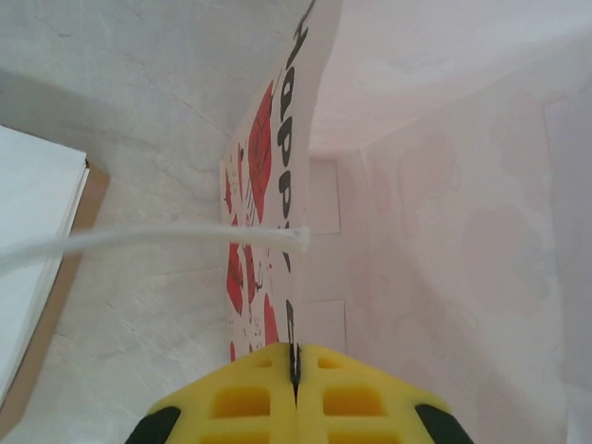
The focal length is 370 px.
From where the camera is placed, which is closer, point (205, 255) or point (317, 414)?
point (317, 414)

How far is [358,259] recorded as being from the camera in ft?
1.12

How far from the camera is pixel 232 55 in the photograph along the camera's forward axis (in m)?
0.35

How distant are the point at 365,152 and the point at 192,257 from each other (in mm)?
177

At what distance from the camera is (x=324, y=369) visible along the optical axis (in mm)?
76

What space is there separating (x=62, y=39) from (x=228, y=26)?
5.58 inches

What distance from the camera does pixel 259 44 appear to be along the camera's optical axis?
1.159 ft

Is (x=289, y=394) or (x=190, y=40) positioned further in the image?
(x=190, y=40)

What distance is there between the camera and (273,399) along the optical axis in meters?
0.07

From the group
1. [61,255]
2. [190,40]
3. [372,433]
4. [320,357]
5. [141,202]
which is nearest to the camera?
[372,433]

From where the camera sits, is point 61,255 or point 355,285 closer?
point 61,255

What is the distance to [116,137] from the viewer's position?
31.4 cm

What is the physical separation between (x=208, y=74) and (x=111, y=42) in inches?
3.36

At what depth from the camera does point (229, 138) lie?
0.34 m

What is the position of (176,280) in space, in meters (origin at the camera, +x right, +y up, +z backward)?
(-0.103, -0.051, -0.319)

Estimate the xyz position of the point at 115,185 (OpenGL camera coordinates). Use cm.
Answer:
(-15.3, 3.1, -31.1)

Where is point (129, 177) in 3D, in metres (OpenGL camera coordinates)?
(-0.142, 0.038, -0.315)

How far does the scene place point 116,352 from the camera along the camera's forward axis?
30.3 centimetres

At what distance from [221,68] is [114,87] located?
9.4 cm

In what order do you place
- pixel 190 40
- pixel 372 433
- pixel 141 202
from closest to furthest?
pixel 372 433, pixel 141 202, pixel 190 40

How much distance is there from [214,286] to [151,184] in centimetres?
10.4

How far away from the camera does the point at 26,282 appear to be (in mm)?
236

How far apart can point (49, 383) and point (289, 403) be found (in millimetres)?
312
